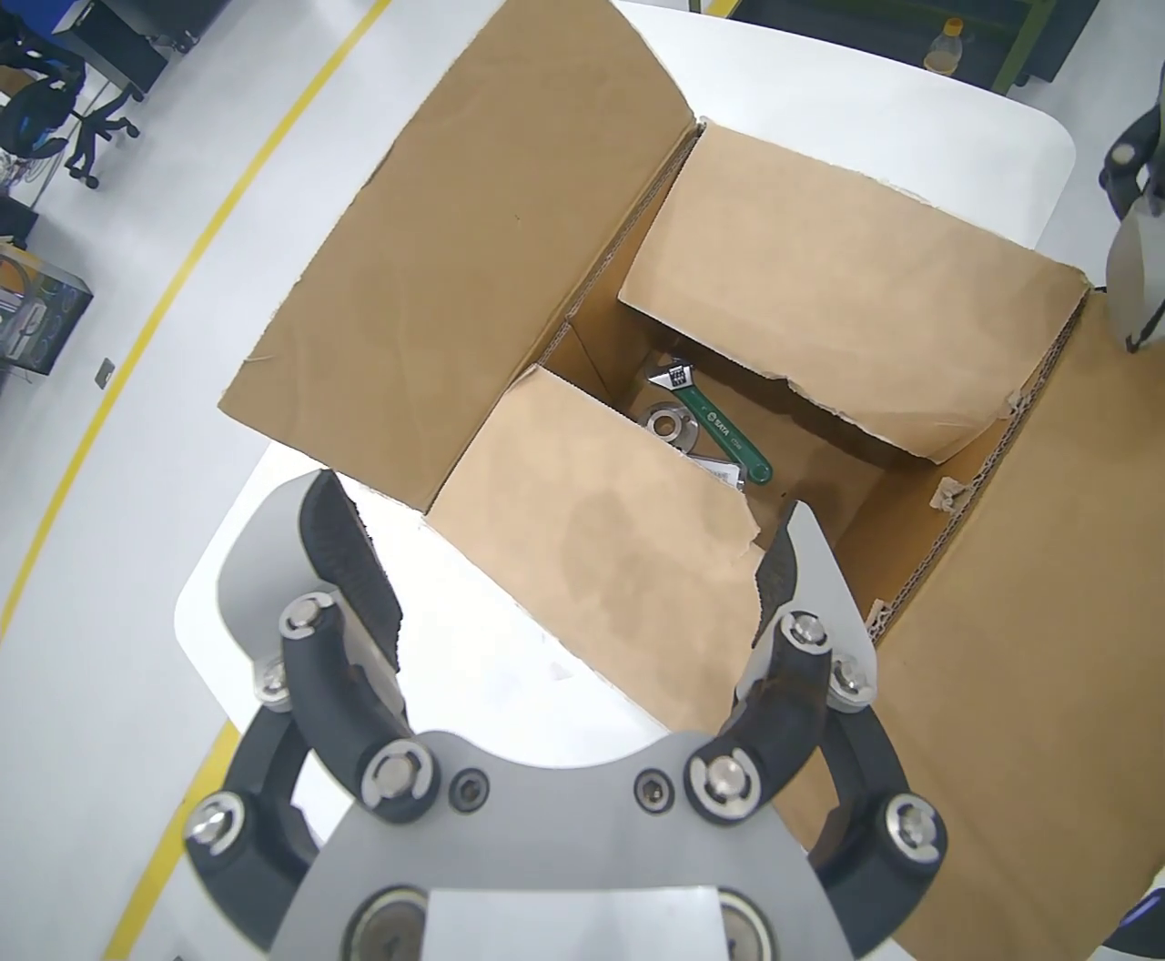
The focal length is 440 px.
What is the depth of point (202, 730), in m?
1.23
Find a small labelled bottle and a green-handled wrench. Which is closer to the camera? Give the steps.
Small labelled bottle: at (944, 55), depth ≈ 74.3 cm
Green-handled wrench: at (677, 375), depth ≈ 39.3 cm
Comparison: 39.3 < 74.3
Answer: green-handled wrench
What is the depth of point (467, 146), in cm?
22.8
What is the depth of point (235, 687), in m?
0.48
